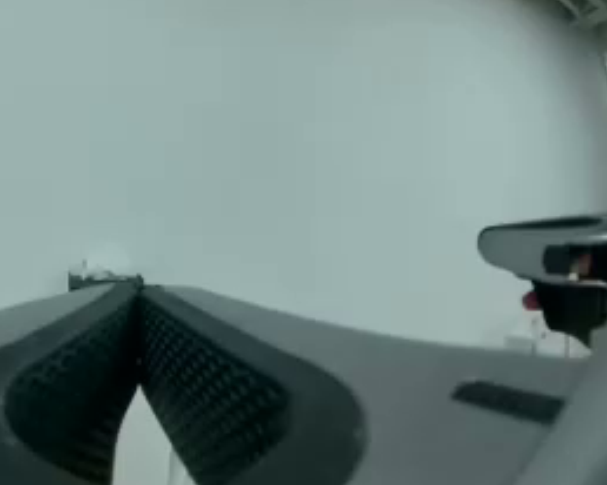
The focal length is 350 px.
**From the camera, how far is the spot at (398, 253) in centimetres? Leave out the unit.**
127.1

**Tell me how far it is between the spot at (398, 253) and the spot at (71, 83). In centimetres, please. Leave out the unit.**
111.3

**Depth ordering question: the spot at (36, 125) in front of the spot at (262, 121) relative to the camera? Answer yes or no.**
Yes

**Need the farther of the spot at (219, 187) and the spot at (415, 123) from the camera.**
spot at (415, 123)

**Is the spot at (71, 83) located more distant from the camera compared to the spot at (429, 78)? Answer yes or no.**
No

